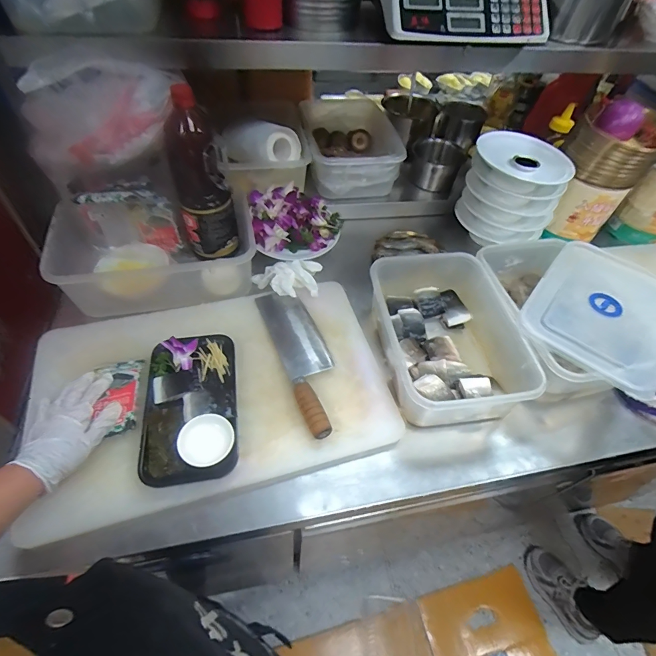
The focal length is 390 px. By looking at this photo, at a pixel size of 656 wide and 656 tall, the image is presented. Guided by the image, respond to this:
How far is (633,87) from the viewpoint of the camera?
1.070 metres

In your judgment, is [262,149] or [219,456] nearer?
[219,456]

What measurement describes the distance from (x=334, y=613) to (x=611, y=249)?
1198mm

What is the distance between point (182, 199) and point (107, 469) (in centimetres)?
44.8

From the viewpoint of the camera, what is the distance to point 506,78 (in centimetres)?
102.0

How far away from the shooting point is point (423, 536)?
47.49 inches

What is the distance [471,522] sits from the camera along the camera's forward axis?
1219mm

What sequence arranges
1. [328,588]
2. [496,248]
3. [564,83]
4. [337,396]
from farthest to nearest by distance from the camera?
[328,588]
[564,83]
[496,248]
[337,396]

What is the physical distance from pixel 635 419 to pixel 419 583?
0.828 m

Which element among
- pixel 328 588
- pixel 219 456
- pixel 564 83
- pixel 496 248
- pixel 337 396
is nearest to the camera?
pixel 219 456

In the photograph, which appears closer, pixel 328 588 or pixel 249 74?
pixel 249 74

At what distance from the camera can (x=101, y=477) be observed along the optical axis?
1.717 ft

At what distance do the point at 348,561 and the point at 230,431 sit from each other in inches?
33.87

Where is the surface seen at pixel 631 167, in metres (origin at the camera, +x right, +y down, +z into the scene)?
(0.604, -0.319, 0.775)

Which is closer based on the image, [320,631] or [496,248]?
[496,248]

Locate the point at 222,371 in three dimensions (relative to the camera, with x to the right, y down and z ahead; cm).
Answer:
(-16.7, 6.9, 61.6)

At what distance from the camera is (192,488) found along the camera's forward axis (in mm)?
530

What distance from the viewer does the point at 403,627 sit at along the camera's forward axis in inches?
43.09

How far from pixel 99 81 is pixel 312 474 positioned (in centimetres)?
63.7

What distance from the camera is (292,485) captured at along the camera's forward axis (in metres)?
0.553

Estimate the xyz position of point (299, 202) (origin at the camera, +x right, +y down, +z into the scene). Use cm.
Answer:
(-5.7, -25.6, 79.1)

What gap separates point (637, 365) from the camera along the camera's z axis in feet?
1.943

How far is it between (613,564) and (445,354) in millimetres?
1130
